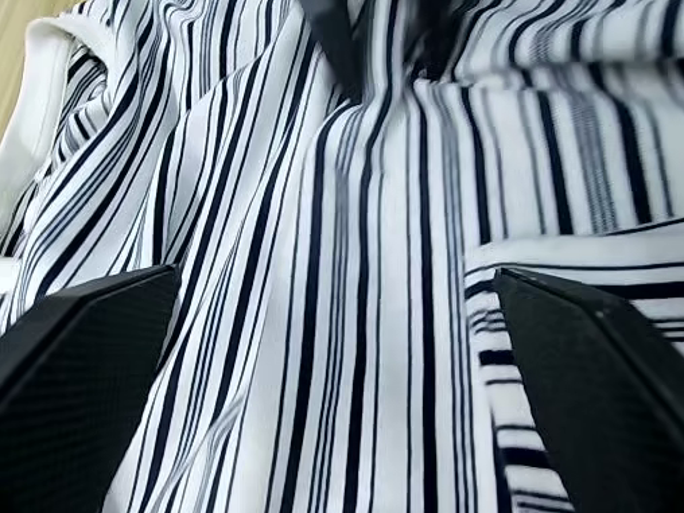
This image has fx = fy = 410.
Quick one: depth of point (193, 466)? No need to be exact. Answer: 127 mm
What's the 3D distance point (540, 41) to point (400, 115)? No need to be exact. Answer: 46 mm
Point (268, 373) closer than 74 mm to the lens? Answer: Nope
